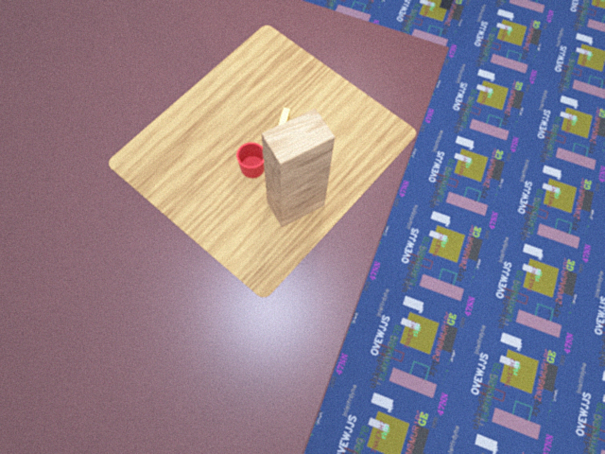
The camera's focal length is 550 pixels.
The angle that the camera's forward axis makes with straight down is 22 deg.
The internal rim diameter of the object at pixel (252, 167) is 38 mm.
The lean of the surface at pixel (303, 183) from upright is 0 deg.
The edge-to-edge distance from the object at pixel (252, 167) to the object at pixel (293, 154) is 41 mm.
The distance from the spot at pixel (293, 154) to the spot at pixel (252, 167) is 177 mm.
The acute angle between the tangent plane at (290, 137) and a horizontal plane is 0 deg.
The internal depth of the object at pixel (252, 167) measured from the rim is 33 mm.
